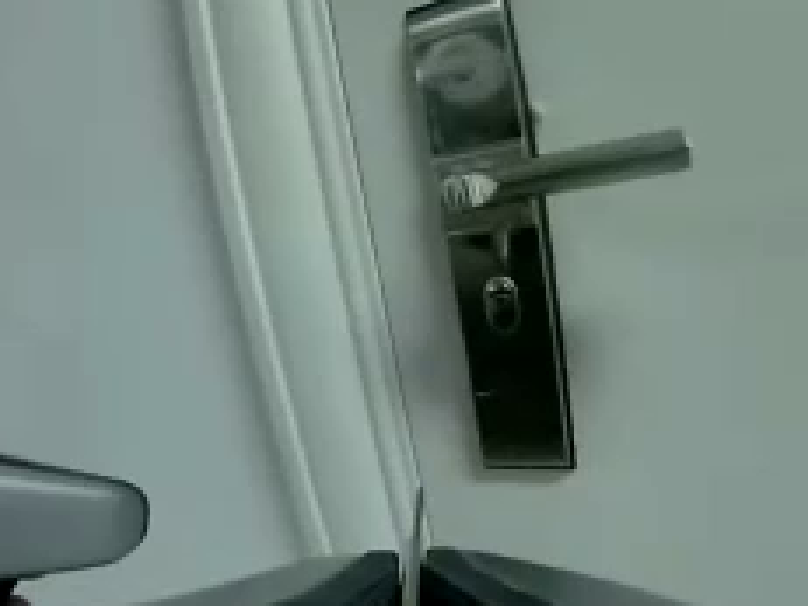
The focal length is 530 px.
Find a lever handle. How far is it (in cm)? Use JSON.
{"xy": [655, 152], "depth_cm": 23.8}
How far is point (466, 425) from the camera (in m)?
0.389
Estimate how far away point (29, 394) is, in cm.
64.1
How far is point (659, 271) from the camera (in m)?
0.311
